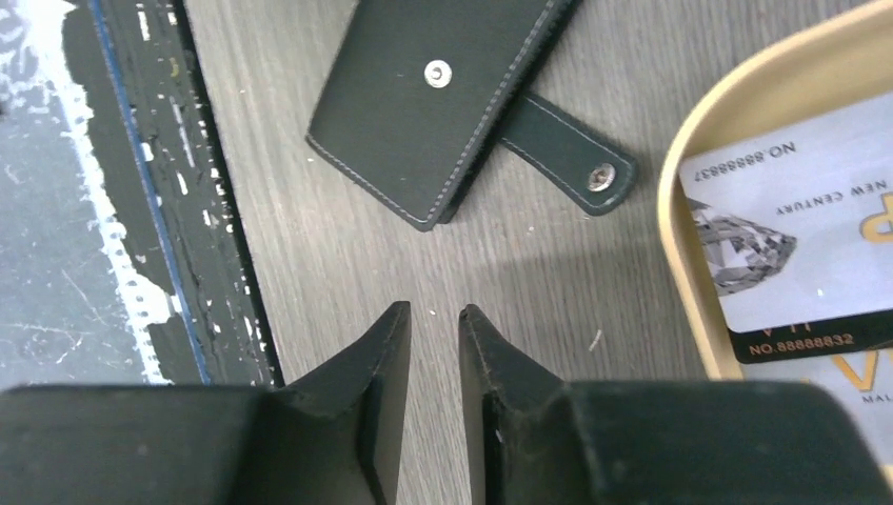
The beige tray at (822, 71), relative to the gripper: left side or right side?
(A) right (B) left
(A)
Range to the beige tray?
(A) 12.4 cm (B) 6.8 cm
(A)
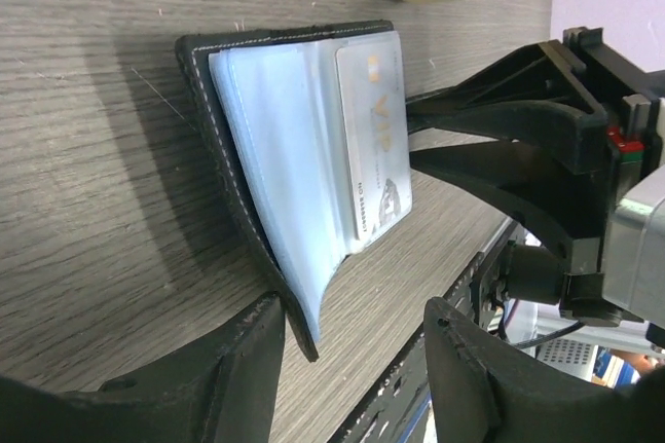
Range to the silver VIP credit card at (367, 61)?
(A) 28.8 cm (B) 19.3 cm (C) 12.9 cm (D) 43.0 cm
(B)
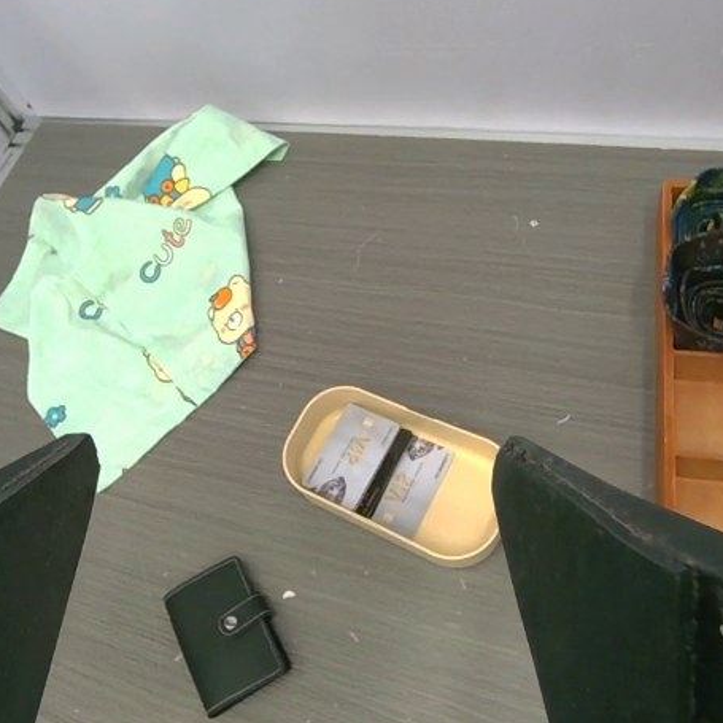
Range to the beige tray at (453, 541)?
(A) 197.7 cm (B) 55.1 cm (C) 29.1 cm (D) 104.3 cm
(B)
